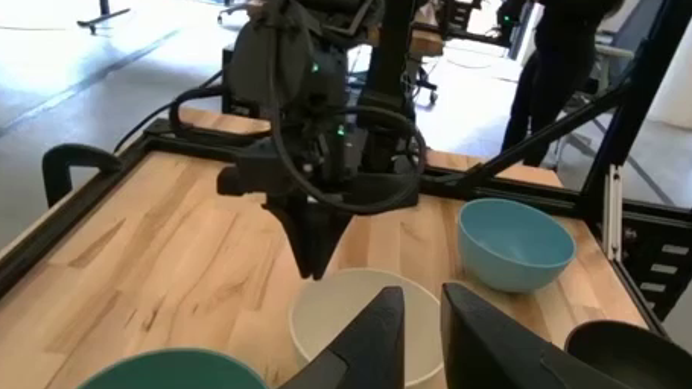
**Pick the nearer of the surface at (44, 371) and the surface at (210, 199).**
surface at (44, 371)

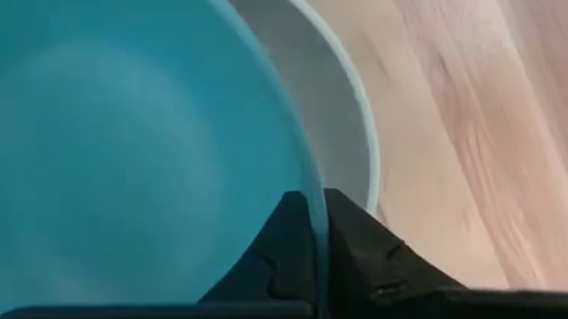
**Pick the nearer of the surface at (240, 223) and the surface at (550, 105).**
surface at (240, 223)

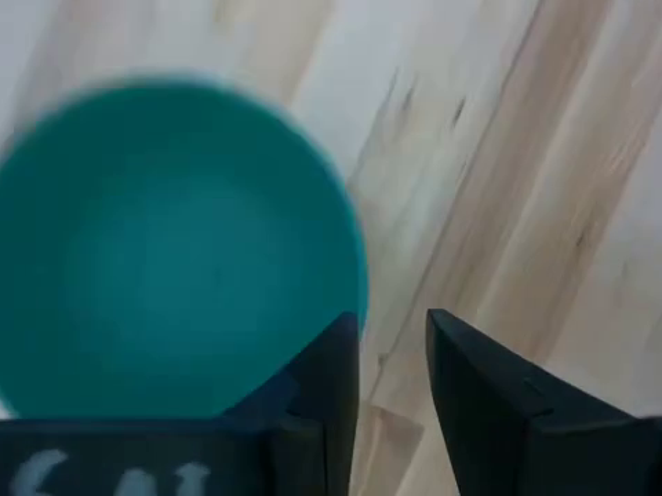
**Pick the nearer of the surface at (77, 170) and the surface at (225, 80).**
surface at (77, 170)

